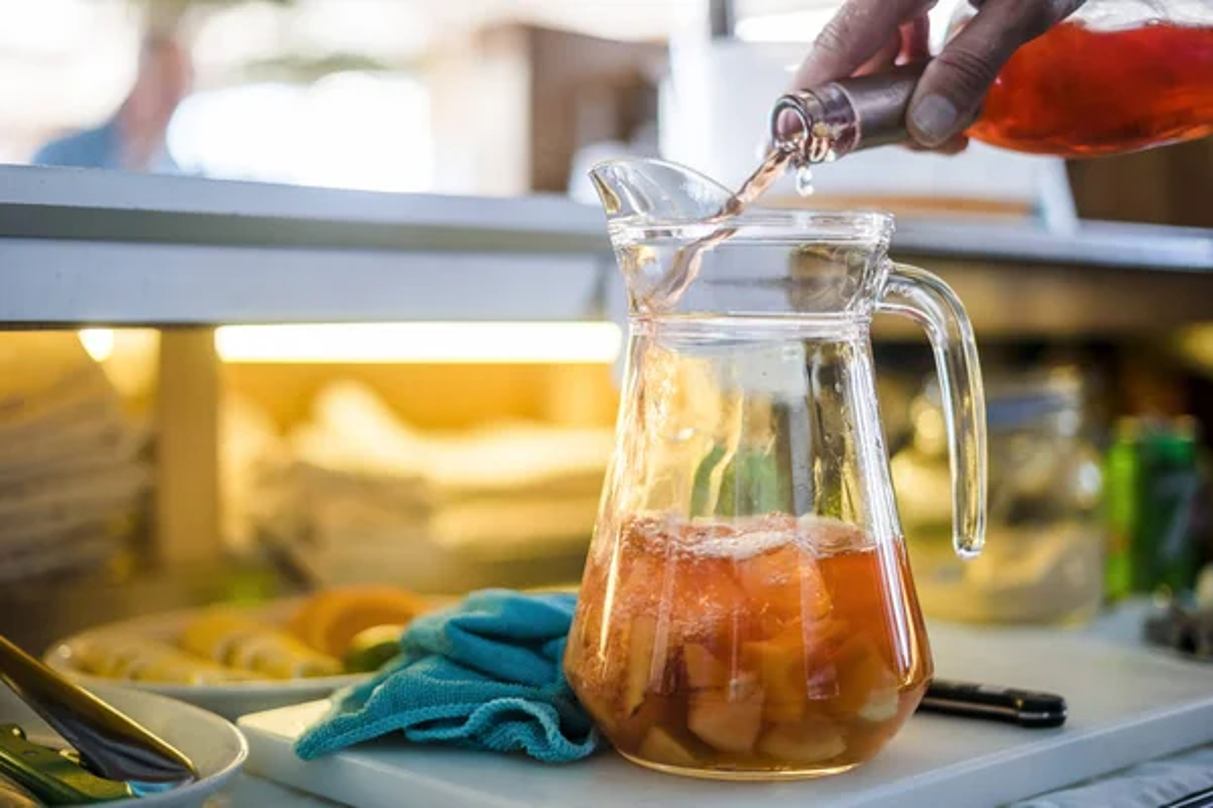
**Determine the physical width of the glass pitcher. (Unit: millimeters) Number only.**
144

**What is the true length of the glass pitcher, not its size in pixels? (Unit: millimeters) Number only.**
215

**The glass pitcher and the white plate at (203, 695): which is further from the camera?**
white plate

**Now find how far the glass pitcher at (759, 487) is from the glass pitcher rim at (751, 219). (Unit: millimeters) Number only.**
102

